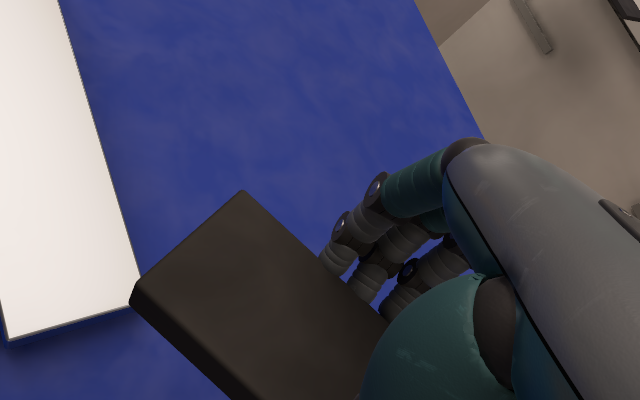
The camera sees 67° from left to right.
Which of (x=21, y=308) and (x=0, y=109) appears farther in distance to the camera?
(x=0, y=109)

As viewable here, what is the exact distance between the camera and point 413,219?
0.189m

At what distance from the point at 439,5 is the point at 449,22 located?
12.1 cm

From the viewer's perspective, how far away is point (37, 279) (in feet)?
0.876

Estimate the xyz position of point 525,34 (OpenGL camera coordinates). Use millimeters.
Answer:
(786, 633, -1851)

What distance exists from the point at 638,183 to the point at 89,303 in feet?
5.978

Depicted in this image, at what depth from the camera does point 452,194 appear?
0.122 m

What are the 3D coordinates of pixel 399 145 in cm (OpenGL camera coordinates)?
(8.6, 5.9, -52.2)

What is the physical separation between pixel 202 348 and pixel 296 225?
243 mm

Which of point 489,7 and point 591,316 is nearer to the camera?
point 591,316

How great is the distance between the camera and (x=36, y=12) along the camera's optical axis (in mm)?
333

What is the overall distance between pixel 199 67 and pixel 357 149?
0.554 ft

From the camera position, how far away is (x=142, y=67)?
0.390m

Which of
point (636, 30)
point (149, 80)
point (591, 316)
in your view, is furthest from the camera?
point (636, 30)

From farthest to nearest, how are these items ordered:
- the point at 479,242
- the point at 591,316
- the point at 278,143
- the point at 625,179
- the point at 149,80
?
the point at 625,179, the point at 278,143, the point at 149,80, the point at 479,242, the point at 591,316

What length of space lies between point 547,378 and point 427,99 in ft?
1.770

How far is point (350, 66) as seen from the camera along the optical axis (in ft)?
1.750

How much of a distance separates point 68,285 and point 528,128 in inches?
75.49

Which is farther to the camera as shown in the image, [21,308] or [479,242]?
[21,308]

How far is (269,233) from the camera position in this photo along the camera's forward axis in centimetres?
19.8

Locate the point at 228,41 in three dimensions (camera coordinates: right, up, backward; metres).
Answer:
(-0.085, 0.148, -0.452)

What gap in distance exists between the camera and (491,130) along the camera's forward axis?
202.4cm

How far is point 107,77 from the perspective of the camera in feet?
1.213
